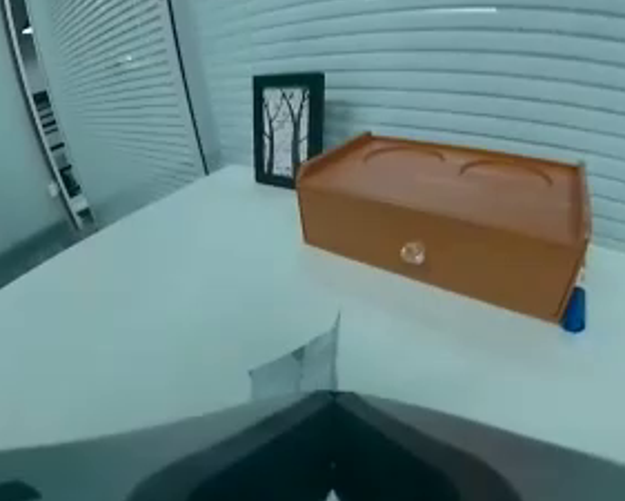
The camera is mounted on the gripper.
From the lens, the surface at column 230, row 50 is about 46.8 centimeters away.
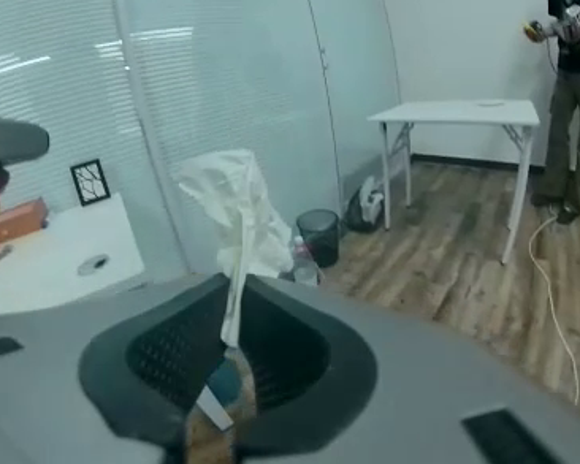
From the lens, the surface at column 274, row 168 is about 120.9 centimeters away.
